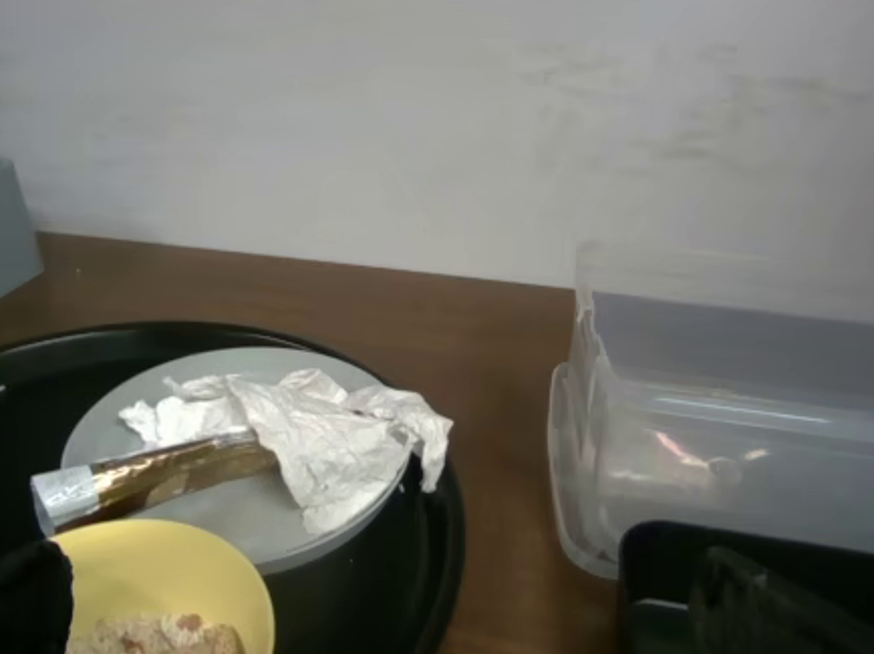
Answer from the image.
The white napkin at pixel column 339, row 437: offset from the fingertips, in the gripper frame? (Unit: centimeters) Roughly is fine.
Using the gripper's own axes, the move from the fingertips to the white napkin at pixel column 339, row 437 is 2 centimeters to the left, 11 centimeters down and 20 centimeters forward.
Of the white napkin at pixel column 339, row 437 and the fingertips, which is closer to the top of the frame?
The white napkin at pixel column 339, row 437 is closer to the top edge than the fingertips.
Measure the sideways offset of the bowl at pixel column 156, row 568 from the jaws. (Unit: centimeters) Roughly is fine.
Roughly 9 centimeters to the left.
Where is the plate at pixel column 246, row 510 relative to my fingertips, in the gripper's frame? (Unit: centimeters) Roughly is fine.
The hand-frame displacement from the fingertips to the plate at pixel column 246, row 510 is 7 centimeters to the left, 15 centimeters down and 20 centimeters forward.
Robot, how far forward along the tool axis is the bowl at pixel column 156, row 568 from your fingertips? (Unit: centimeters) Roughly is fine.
It's 13 centimeters.
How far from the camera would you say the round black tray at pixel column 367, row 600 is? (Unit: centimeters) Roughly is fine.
Roughly 29 centimeters.
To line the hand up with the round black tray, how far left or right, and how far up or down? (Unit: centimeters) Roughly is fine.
1 centimeter to the left and 16 centimeters down, then it's aligned.
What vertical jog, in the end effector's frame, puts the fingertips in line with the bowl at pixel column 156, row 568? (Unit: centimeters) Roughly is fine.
The gripper's vertical error to the bowl at pixel column 156, row 568, expressed in its own frame, is 12 centimeters down.
